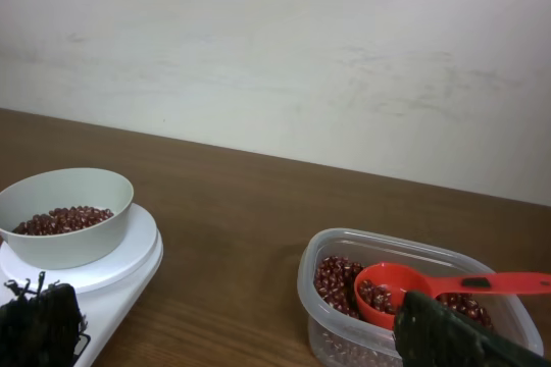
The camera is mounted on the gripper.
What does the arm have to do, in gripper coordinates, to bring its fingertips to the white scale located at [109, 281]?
4.6 inches left, 5.0 inches down, 6.0 inches forward

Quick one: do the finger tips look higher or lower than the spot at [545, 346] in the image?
higher

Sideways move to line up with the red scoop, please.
5.3 inches right

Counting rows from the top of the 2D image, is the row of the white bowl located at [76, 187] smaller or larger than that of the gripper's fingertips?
smaller

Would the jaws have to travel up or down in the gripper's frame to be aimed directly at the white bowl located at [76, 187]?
down

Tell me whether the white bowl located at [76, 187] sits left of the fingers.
yes

